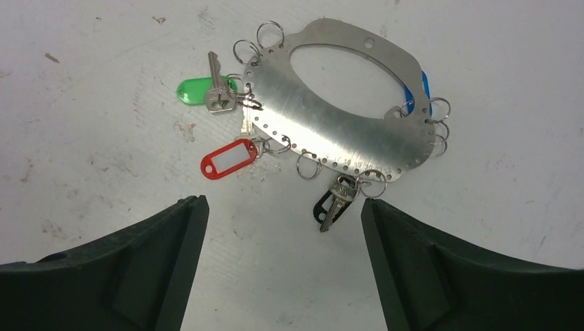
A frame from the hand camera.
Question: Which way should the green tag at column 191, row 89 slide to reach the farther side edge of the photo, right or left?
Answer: Right

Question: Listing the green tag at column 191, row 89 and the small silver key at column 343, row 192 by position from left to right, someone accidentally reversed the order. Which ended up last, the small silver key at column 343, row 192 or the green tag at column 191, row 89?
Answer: The green tag

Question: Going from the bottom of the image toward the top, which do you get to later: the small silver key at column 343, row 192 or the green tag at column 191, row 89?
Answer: The green tag

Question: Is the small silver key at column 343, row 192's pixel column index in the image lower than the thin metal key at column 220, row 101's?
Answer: No

